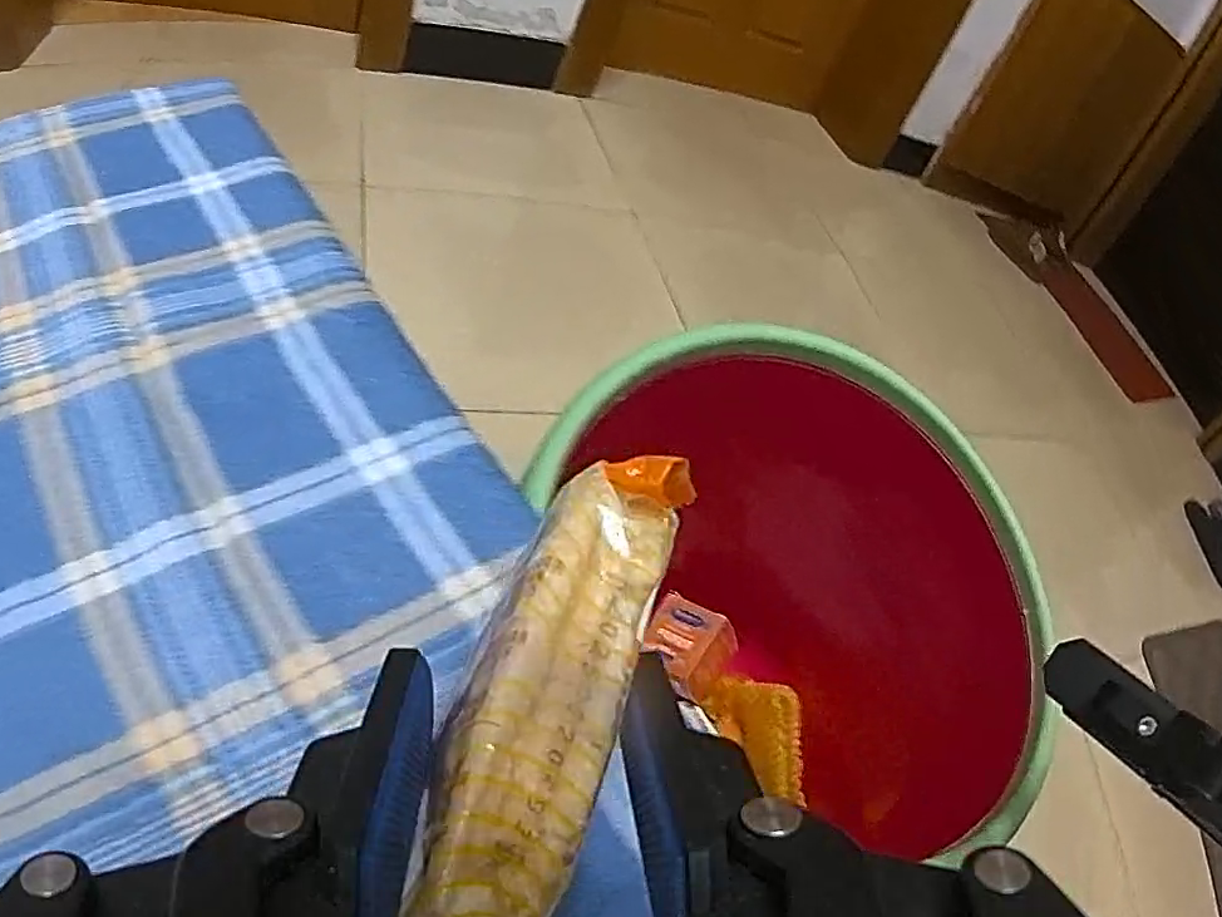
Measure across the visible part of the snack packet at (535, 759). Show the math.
Real span ≈ 2.4 cm
Edge pixels: (444, 730), (601, 780)
Span in the image = sqrt((601 - 444)^2 + (780 - 730)^2) = 165 px
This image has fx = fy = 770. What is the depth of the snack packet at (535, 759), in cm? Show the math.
Distance from the camera = focal length * real span / span in the image = 770 * 2.4 / 165 = 11.2 cm
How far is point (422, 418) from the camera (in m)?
0.227
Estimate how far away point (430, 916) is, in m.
0.084
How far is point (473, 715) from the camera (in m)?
0.107
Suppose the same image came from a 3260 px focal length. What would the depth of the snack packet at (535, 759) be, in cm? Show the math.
Distance from the camera = focal length * real span / span in the image = 3260 * 2.4 / 165 = 47.4 cm
